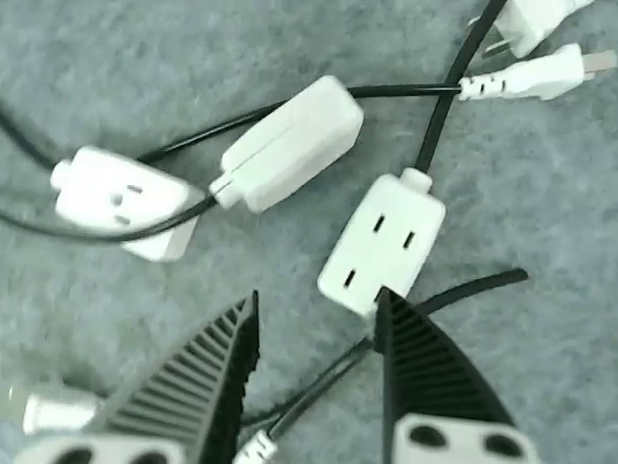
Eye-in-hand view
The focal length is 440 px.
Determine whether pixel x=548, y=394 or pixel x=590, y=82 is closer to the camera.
Between pixel x=548, y=394 and pixel x=590, y=82, the one closer to the camera is pixel x=590, y=82.
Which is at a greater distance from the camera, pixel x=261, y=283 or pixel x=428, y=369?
Of pixel x=261, y=283 and pixel x=428, y=369, the more distant from the viewpoint is pixel x=261, y=283.
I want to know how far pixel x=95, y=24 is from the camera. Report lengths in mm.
The image puts pixel x=95, y=24 at a depth of 153 mm.
